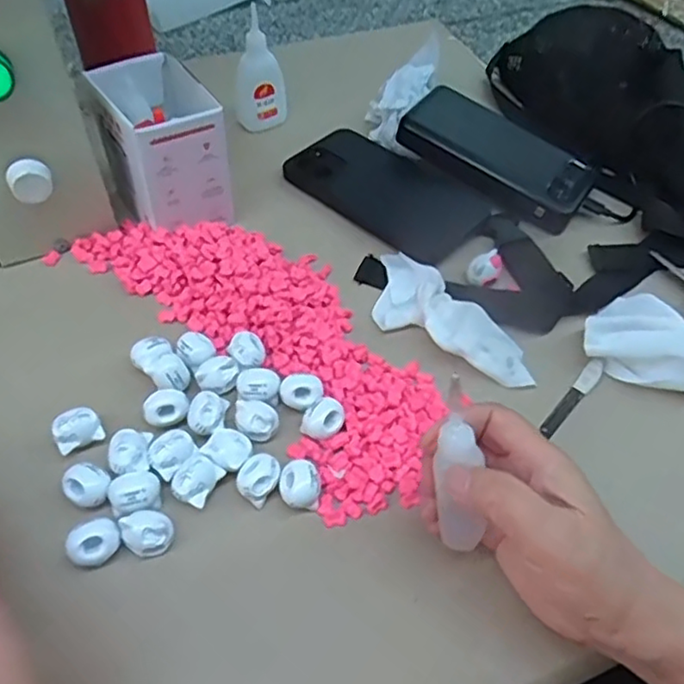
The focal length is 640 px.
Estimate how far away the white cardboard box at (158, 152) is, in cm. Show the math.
Edge pixels: (141, 55), (191, 224)
Actual size ≈ 12.8 cm
Apparent size = √((191 - 141)² + (224 - 55)²) = 176 px
Distance = focal length · actual size / apparent size = 640 · 12.8 / 176 = 46.5 cm
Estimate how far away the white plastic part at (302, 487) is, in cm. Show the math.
Edge pixels: (299, 459), (299, 509)
Actual size ≈ 2.7 cm
Apparent size = 509 - 459 = 50 px
Distance = focal length · actual size / apparent size = 640 · 2.7 / 50 = 34.6 cm
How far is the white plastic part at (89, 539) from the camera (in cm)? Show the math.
Edge pixels: (65, 543), (120, 543)
Actual size ≈ 2.8 cm
Apparent size = 120 - 65 = 55 px
Distance = focal length · actual size / apparent size = 640 · 2.8 / 55 = 32.6 cm
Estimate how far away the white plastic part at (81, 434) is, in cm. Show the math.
Edge pixels: (53, 439), (100, 419)
Actual size ≈ 2.9 cm
Apparent size = √((100 - 53)² + (439 - 419)²) = 51 px
Distance = focal length · actual size / apparent size = 640 · 2.9 / 51 = 36.4 cm
